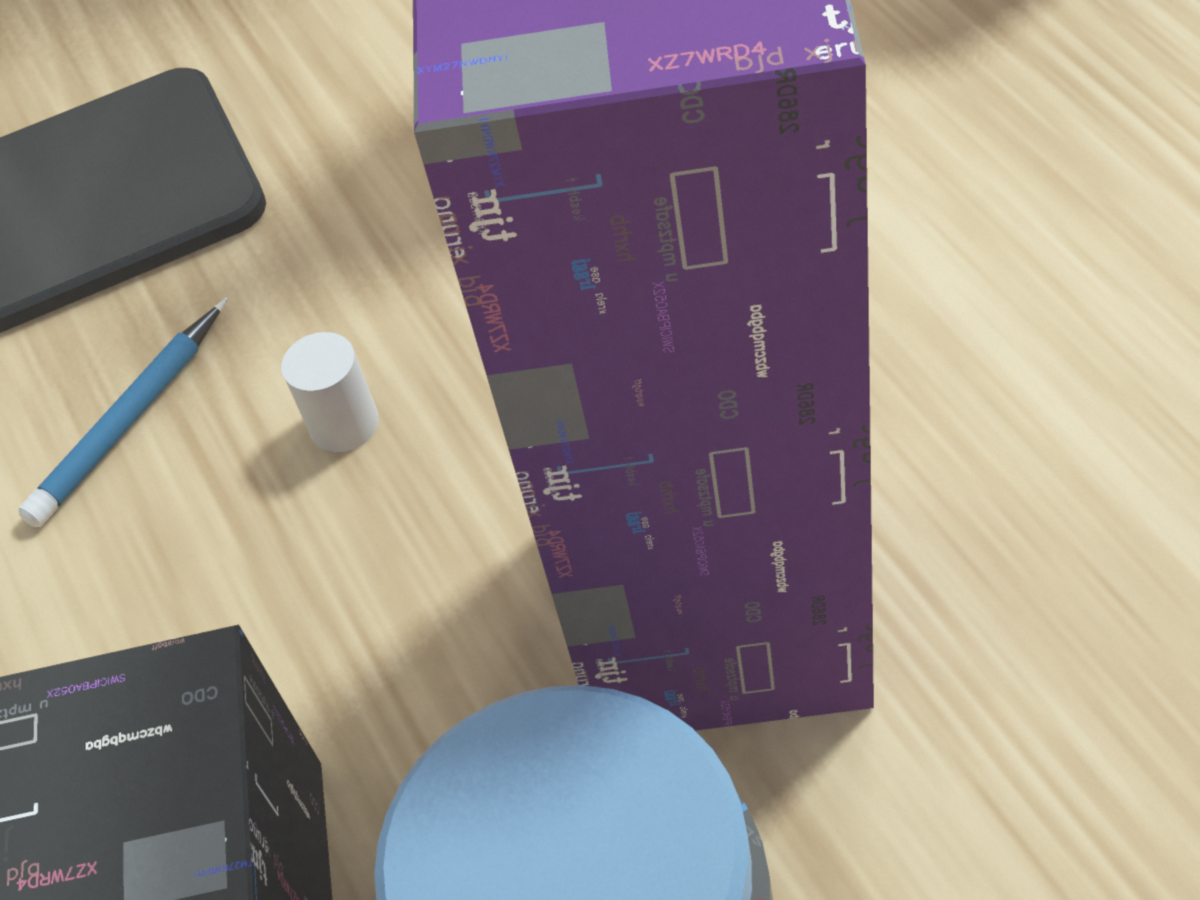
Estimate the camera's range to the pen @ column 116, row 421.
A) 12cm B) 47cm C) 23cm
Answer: B
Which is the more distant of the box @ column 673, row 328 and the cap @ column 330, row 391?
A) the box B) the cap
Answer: B
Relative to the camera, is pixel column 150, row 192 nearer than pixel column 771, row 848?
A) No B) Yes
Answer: A
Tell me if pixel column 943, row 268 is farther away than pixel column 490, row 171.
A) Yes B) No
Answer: A
